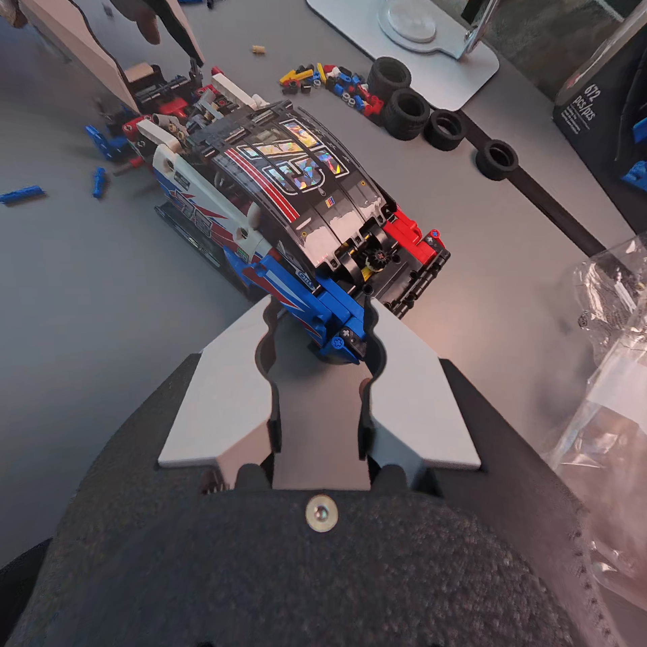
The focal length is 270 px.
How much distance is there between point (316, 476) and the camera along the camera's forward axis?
17.9cm

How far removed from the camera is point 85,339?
17.3cm

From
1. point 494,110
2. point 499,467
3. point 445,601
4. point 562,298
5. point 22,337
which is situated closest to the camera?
point 445,601

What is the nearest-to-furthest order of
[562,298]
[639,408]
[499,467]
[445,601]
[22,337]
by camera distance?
1. [445,601]
2. [499,467]
3. [22,337]
4. [639,408]
5. [562,298]

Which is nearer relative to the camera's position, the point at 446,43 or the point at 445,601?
the point at 445,601

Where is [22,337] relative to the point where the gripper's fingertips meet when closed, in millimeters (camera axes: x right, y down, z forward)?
(-184, 23, 14)

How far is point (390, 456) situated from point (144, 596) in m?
0.054

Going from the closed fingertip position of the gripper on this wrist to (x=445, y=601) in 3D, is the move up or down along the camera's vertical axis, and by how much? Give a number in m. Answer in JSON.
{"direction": "down", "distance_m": 0.055}

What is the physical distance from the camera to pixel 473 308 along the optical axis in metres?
0.243

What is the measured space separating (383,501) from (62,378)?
204 millimetres

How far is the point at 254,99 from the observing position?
0.647ft

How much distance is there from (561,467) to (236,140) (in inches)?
12.39

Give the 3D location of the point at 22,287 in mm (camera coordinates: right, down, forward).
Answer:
(-193, -23, 174)

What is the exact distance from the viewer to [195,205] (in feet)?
0.574

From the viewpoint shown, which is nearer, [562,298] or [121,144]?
[121,144]

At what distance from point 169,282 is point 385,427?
0.610ft

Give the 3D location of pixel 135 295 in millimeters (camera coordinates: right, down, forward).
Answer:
(-130, -19, 187)

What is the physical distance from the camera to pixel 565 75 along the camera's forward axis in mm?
1755

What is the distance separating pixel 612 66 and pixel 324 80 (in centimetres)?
31.2

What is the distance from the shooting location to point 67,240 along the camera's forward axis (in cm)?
18.7

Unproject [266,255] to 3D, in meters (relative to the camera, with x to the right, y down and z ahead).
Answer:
(-0.035, -0.041, 0.165)

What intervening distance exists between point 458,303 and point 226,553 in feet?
0.805

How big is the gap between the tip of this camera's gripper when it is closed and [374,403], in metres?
0.086

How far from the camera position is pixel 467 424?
0.070 metres

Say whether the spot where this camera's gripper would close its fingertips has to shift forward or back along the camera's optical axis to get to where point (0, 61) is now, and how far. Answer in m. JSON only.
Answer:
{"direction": "forward", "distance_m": 0.060}

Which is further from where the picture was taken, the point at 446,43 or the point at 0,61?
the point at 446,43

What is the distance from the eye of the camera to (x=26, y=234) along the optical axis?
0.183m
